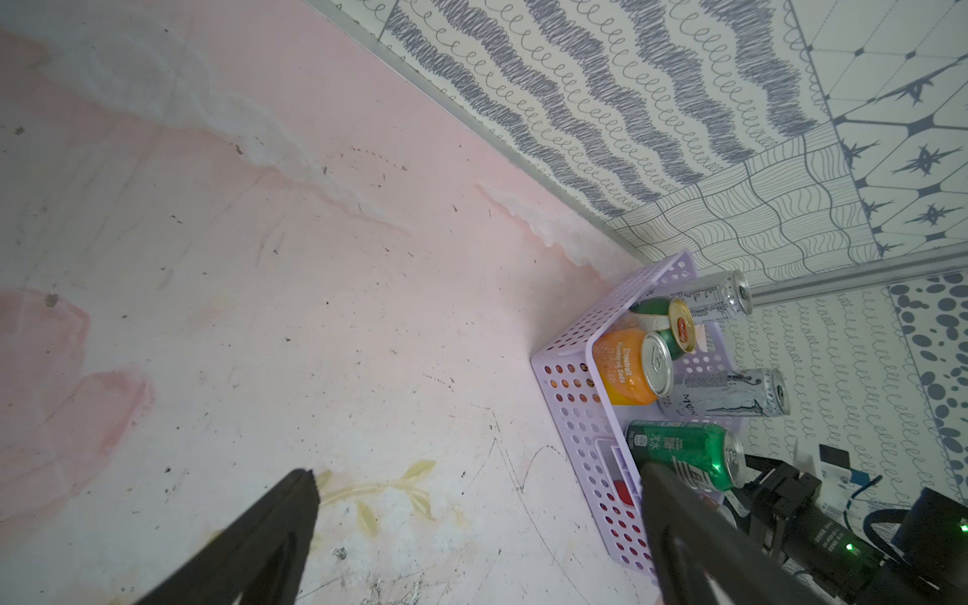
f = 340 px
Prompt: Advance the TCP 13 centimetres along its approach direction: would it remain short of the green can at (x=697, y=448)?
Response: Yes.

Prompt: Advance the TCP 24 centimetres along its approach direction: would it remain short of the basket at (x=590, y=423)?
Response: No.

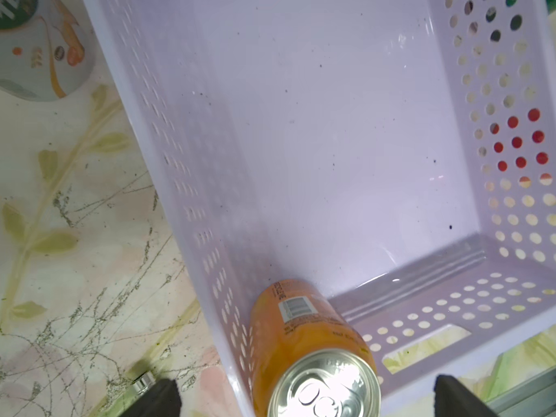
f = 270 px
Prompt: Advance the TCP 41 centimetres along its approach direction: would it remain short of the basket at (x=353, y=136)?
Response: No.

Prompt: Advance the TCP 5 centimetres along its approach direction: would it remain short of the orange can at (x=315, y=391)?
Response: No.

